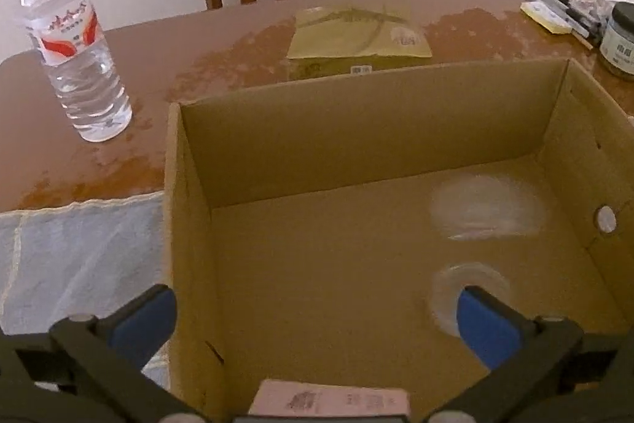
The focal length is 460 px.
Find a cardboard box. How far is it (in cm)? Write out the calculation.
Position in the image: (334, 42)
Opposite edges: (290, 45), (421, 33)
Size in the image = sqrt((421 - 290)^2 + (45 - 33)^2) = 132 px
Actual size ≈ 12.2 cm
Depth = focal length * actual size / size in the image = 460 * 12.2 / 132 = 42.5 cm
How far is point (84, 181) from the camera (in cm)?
37.4
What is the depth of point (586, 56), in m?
0.497
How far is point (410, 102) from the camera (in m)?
0.301
